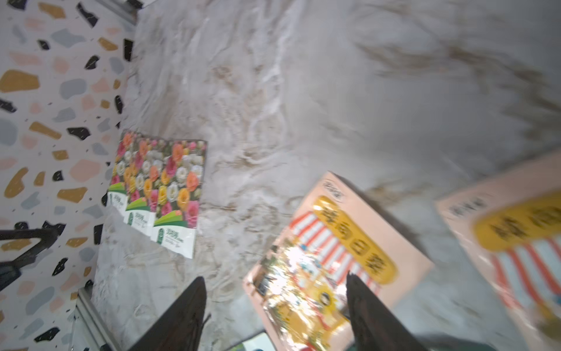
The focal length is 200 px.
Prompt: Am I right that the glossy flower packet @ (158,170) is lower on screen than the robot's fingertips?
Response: No.

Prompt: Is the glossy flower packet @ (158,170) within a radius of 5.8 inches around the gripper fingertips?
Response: No.

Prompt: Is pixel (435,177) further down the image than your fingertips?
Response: No.

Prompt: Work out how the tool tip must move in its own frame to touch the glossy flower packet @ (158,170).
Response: 8.9 inches left / 2.9 inches down / 10.7 inches forward.

